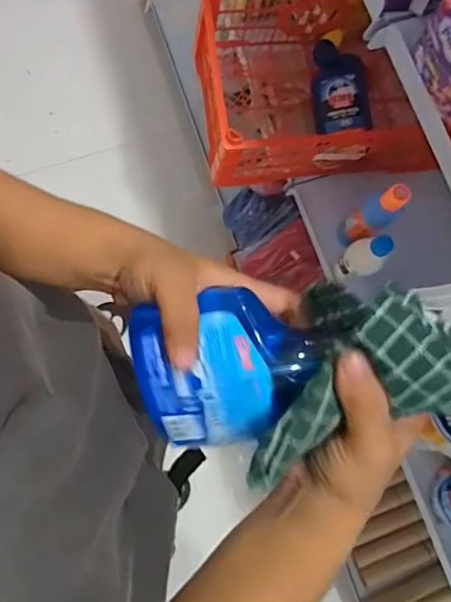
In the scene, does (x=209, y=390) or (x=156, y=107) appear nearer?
(x=209, y=390)

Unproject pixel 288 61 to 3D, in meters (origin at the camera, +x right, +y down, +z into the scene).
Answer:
(0.110, -0.424, 0.881)

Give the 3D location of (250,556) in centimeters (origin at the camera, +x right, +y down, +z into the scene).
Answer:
(1.3, 15.2, 31.3)

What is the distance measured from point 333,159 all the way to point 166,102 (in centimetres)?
68.7

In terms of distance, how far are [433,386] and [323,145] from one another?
0.560m

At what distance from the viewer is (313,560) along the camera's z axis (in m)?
0.305

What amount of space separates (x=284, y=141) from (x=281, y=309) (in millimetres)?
462

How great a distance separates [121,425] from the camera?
326mm

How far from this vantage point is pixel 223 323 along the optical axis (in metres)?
0.287

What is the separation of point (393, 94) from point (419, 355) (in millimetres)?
779

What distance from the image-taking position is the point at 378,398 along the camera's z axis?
264 millimetres

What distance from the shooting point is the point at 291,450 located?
0.279 meters

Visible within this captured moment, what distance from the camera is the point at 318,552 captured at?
30.4 cm

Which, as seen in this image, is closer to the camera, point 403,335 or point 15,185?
point 403,335

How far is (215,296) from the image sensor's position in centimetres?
30.1

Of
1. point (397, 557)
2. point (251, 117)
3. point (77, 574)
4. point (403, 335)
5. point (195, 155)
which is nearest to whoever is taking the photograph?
point (77, 574)

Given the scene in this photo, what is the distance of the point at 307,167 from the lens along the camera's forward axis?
825 millimetres

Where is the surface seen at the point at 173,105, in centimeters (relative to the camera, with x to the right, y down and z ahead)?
(-13.9, -51.6, 129.3)

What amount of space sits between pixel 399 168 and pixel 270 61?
300 mm

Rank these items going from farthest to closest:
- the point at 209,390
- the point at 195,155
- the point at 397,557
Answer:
the point at 195,155 → the point at 397,557 → the point at 209,390

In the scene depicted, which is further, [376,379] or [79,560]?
[376,379]

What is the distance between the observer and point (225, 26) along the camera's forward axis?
83.9cm

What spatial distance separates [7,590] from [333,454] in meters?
0.176
